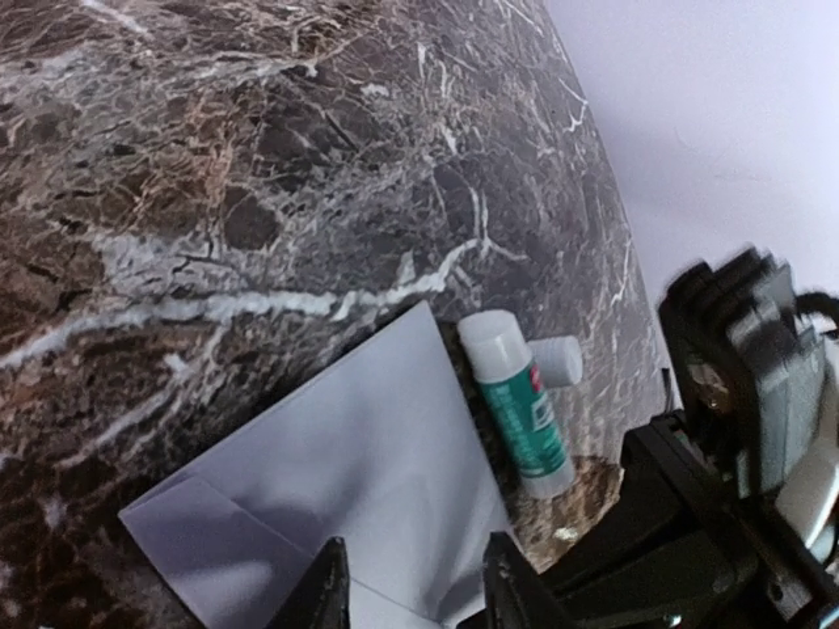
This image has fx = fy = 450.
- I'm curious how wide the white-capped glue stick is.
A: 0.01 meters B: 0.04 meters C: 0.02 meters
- C
